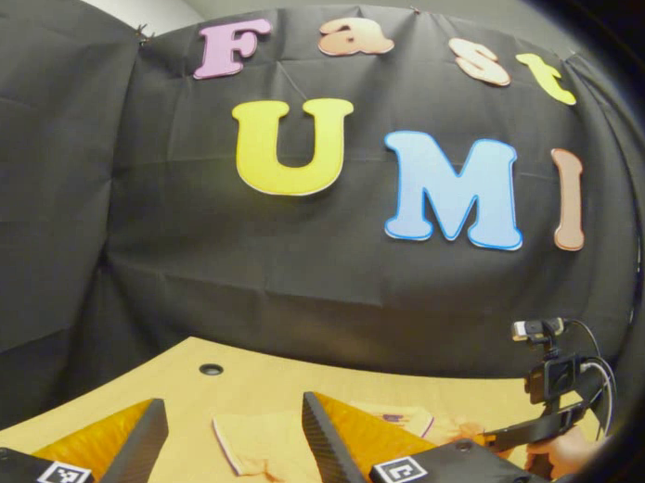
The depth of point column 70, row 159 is 27.0 inches.
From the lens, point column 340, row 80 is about 31.2 inches away.
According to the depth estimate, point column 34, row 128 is 20.3 inches from the camera.
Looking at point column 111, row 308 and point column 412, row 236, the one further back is point column 111, row 308.
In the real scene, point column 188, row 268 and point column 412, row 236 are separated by 25.5 inches, point to point.
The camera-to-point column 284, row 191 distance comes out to 31.9 inches.
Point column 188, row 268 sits 32.4 inches from the camera.
